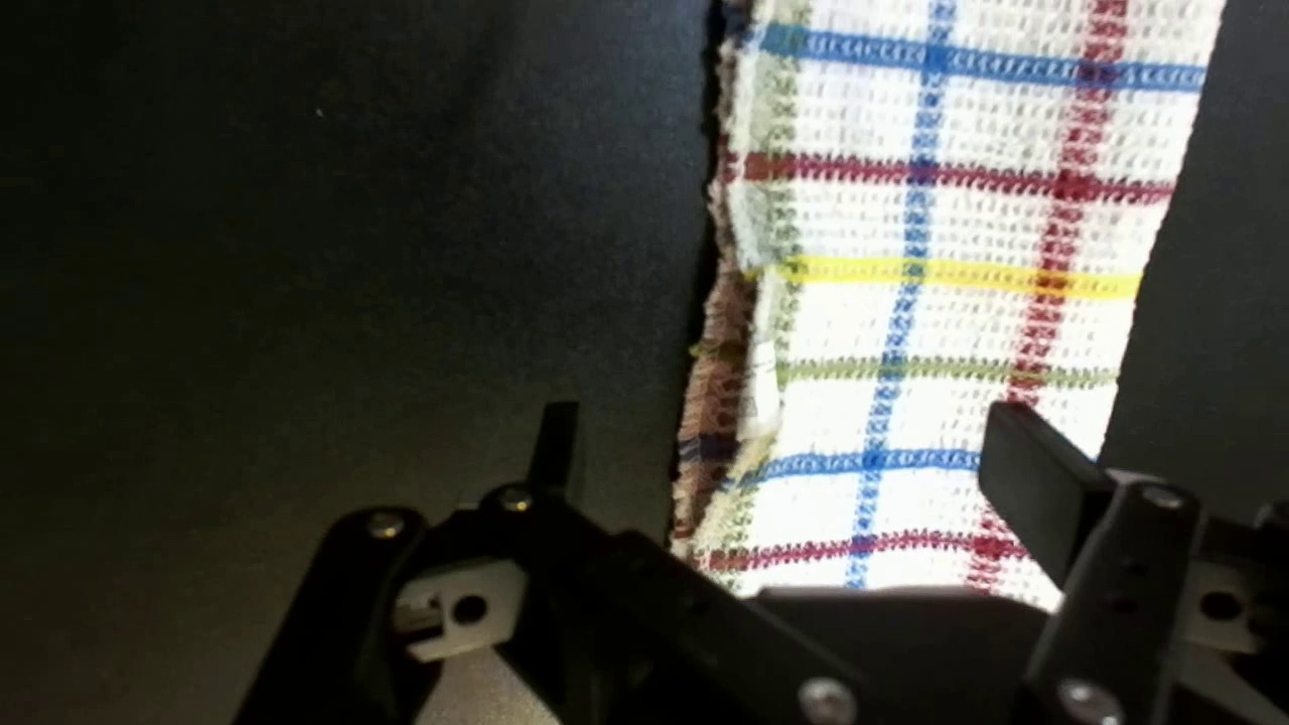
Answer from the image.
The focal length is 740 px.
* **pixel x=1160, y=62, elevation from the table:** 0.9 in
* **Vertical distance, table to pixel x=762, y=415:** 0.7 in
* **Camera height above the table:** 7.3 in
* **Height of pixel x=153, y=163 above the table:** 0.0 in
